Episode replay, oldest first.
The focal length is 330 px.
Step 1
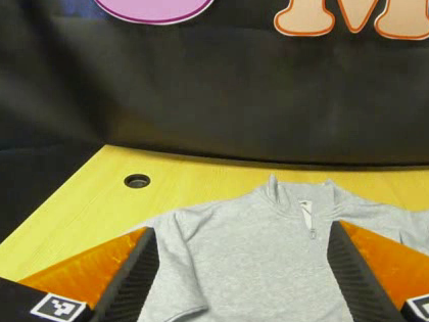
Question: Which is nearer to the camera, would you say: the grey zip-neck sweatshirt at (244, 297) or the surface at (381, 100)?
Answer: The grey zip-neck sweatshirt at (244, 297) is the nearer one.

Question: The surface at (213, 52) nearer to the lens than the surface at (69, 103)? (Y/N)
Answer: Y.

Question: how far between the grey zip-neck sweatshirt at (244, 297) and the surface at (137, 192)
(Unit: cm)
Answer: They're about 30.1 centimetres apart.

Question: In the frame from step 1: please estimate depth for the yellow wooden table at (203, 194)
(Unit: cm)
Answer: It's 59.1 centimetres away.

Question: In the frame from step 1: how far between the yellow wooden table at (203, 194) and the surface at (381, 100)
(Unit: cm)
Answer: It comes to 39.0 centimetres.

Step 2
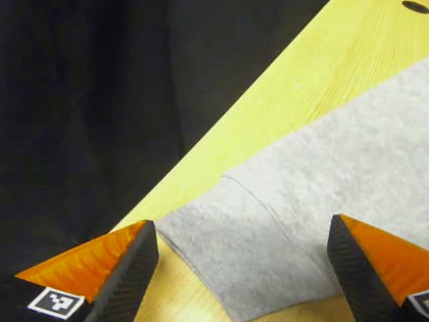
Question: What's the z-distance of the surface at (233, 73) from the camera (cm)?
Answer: Approximately 68.6 centimetres.

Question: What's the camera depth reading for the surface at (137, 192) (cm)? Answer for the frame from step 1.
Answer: Roughly 58.5 centimetres.

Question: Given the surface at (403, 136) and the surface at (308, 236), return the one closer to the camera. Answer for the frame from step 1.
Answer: The surface at (308, 236) is the nearer one.

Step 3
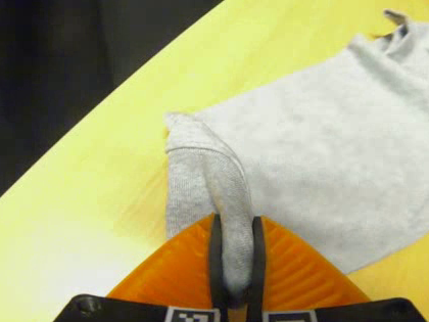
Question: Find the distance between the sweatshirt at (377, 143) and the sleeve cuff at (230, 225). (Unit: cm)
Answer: It comes to 12.5 centimetres.

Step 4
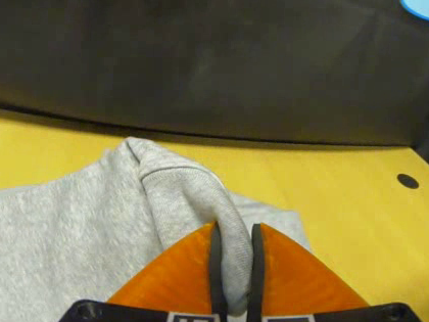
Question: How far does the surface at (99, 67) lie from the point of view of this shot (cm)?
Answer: It's about 39.5 centimetres away.

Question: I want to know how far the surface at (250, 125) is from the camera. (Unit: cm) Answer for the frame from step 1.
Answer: I'd estimate 62.1 centimetres.

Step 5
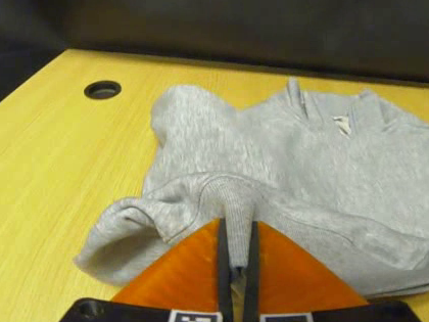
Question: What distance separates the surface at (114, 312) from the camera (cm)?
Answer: The surface at (114, 312) sits about 8.1 centimetres away.

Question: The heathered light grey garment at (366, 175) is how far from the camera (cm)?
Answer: Roughly 29.4 centimetres from the viewpoint.

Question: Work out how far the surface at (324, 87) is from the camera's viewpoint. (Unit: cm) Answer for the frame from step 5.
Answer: The surface at (324, 87) sits about 44.6 centimetres away.

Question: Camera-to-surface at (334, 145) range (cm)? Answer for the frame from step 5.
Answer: Maybe 32.5 centimetres.

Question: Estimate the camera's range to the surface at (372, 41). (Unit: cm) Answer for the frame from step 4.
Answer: About 44.0 centimetres.

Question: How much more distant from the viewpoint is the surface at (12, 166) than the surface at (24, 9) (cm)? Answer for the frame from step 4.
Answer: The surface at (12, 166) is 5.4 centimetres farther back.

